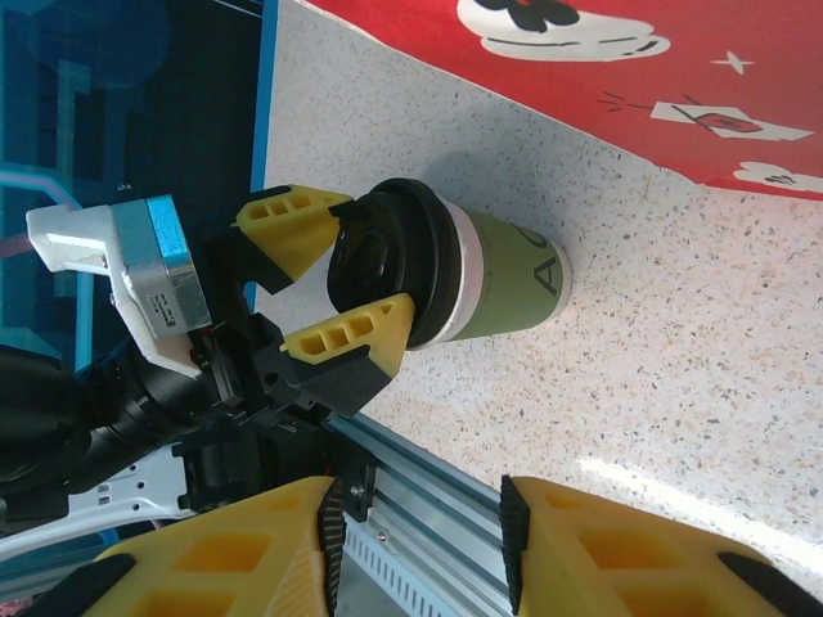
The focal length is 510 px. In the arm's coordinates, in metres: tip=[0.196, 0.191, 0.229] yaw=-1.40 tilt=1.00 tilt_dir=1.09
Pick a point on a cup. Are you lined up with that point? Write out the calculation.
Cup: at (481, 275)
Where the gripper would land if it went straight down: (790, 405)
Error right in the picture ≈ -0.099 m
Error up in the picture ≈ 0.065 m
Picture right, in the arm's axes = (cos(yaw), sin(yaw)) = (cos(-1.40), sin(-1.40)) = (0.170, -0.985)
Picture up, in the arm's axes = (-sin(yaw), cos(yaw)) = (0.985, 0.170)
Move = error right · picture right + error up · picture up = -0.099 · (0.170, -0.985) + 0.065 · (0.985, 0.170) = (0.047, 0.109) m
Target = tip + move = (0.196, 0.191) + (0.047, 0.109) = (0.243, 0.300) m
Distance to move = √(0.047² + 0.109²) = 0.119 m
Lined up (within 0.02 m)? 0.119 ≥ 0.02, so no
